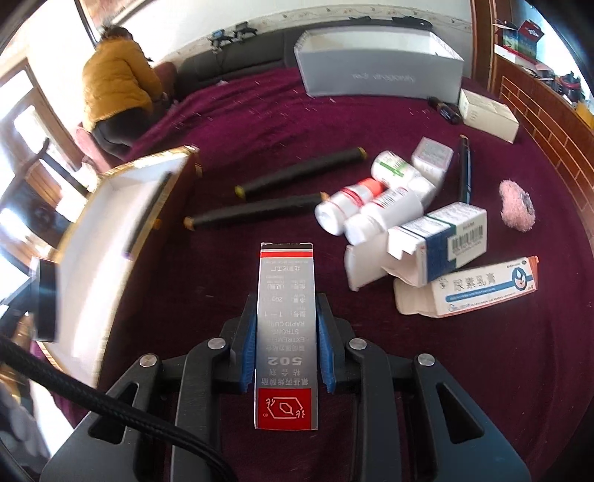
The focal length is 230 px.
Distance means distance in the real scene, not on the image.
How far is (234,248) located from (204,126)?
0.320 m

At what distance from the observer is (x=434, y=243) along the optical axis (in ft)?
0.382

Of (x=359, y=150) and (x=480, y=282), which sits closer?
(x=480, y=282)

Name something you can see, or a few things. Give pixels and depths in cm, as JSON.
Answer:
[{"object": "maroon velvet cloth", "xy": [260, 122], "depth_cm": 33.2}]

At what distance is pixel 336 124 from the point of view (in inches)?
11.09

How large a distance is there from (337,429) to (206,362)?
107 mm

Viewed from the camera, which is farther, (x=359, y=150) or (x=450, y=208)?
(x=359, y=150)

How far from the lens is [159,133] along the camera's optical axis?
1.439 ft

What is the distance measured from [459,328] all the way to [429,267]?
0.189 ft

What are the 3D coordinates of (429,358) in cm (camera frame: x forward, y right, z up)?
(6.2, 5.1, -4.1)

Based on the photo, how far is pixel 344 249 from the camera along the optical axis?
178 millimetres

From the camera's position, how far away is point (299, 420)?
70mm

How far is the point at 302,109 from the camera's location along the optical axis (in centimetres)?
32.8

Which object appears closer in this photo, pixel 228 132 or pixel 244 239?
pixel 244 239

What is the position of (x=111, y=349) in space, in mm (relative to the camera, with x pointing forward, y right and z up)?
(139, -150, -91)

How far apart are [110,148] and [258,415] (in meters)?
1.303

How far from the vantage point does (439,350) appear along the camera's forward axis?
11.7 cm

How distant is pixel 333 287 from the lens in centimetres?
16.3
